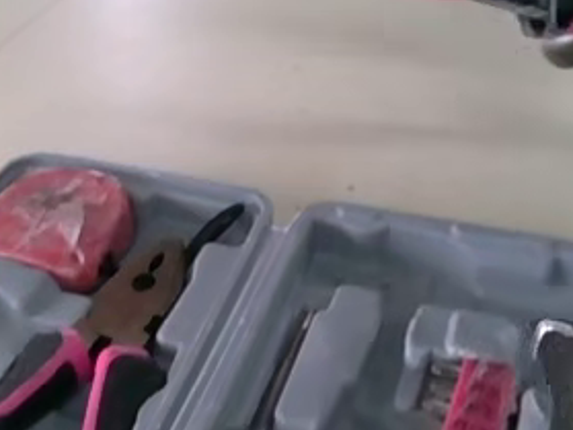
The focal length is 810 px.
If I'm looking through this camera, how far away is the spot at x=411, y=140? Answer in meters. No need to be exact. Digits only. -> 0.37
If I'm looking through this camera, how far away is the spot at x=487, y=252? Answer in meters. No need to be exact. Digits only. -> 0.29
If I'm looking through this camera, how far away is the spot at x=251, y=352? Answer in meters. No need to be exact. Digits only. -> 0.25
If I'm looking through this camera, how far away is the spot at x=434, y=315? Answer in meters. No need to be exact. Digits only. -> 0.26
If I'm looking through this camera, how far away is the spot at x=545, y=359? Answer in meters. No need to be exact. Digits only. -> 0.11
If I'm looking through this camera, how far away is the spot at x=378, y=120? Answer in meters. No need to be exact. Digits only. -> 0.39
